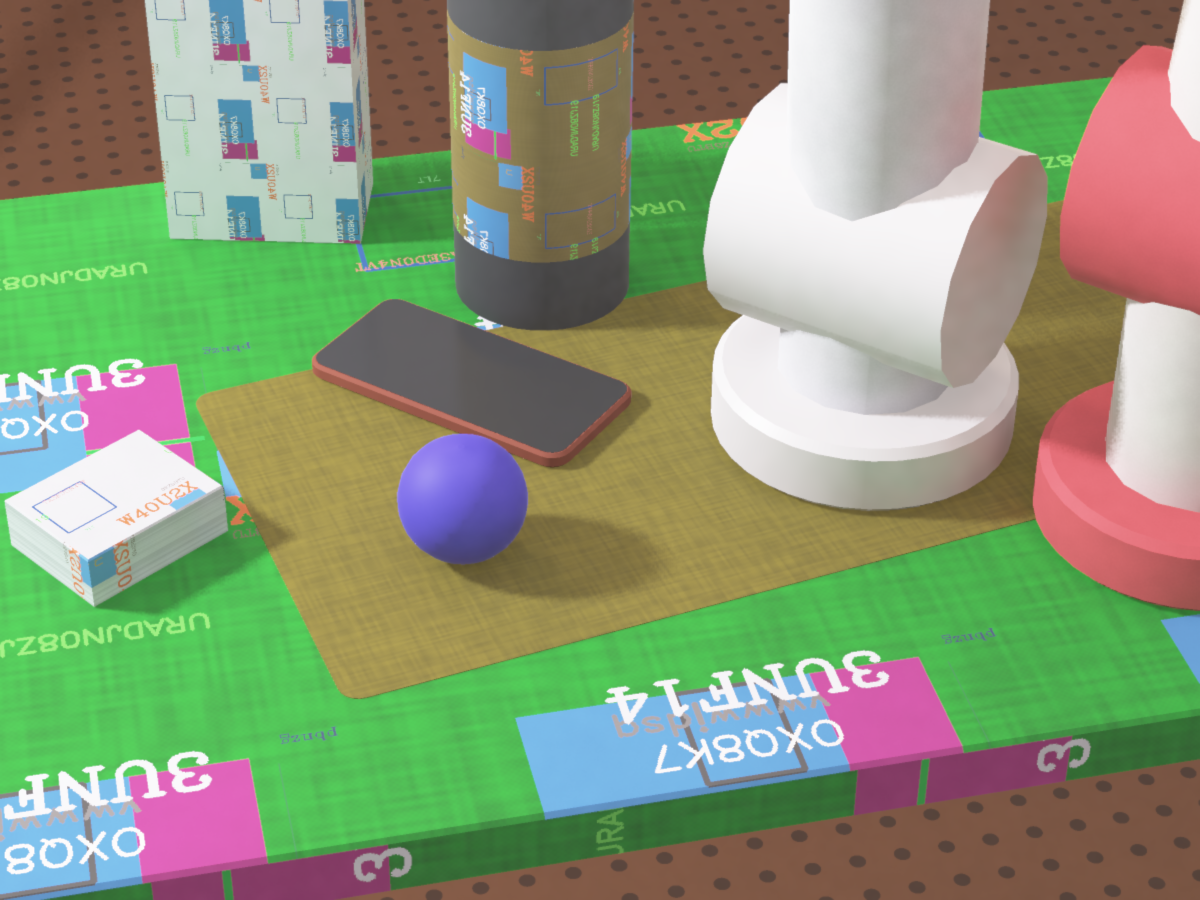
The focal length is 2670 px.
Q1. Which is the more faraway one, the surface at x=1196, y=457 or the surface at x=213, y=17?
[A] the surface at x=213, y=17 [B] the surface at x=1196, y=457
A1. A

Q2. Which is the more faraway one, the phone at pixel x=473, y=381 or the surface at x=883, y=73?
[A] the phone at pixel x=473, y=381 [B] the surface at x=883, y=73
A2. A

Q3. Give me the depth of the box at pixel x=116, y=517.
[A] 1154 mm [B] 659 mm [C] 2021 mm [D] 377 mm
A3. A

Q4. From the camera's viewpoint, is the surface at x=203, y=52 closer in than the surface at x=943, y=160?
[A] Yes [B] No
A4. B

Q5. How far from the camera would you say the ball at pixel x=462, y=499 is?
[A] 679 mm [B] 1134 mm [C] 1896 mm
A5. B

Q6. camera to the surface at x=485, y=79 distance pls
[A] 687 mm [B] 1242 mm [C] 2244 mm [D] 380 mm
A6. B

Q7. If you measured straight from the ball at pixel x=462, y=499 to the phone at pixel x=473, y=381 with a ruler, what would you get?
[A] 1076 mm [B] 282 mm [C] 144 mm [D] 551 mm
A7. C

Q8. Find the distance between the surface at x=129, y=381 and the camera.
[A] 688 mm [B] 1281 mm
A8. B

